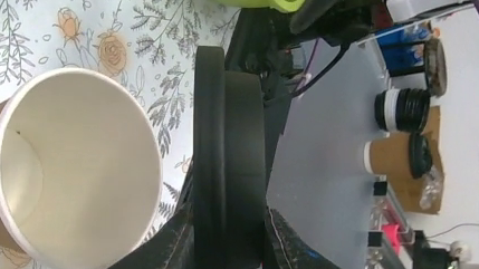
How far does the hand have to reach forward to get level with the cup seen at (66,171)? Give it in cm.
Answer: roughly 7.6 centimeters
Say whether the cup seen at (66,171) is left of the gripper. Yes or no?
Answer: yes
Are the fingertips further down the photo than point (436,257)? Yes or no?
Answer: no
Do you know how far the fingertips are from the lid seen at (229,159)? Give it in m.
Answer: roughly 0.032 meters
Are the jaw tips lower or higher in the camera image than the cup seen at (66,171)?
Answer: lower
